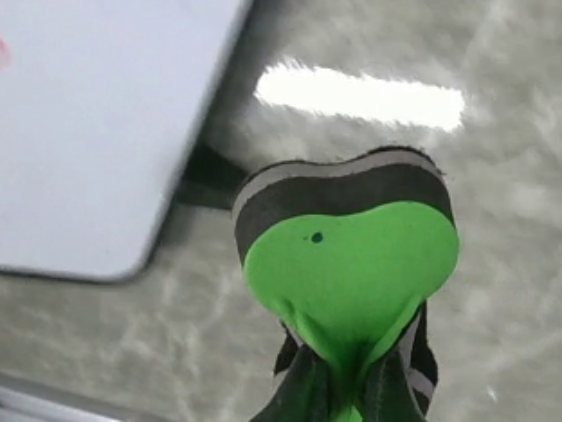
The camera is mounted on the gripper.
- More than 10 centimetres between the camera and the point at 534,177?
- yes
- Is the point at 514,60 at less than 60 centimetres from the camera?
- yes
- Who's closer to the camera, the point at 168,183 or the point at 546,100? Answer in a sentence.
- The point at 546,100 is closer.
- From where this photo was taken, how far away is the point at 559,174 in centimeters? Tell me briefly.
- Depth: 26.4 centimetres.
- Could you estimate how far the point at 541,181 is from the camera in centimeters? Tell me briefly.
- 26.8 centimetres, roughly.
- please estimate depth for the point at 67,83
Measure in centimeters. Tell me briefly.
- About 27.1 centimetres from the camera.
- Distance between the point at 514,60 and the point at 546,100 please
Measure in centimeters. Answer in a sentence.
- It's about 1.9 centimetres.
